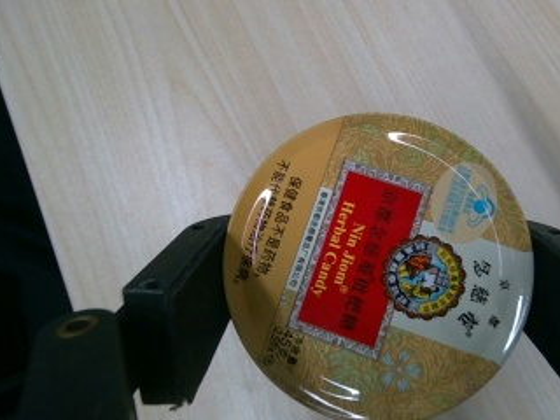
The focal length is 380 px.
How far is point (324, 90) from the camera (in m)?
0.153
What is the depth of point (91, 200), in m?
0.151
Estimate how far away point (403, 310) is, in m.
0.071
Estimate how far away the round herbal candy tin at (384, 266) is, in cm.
7.3
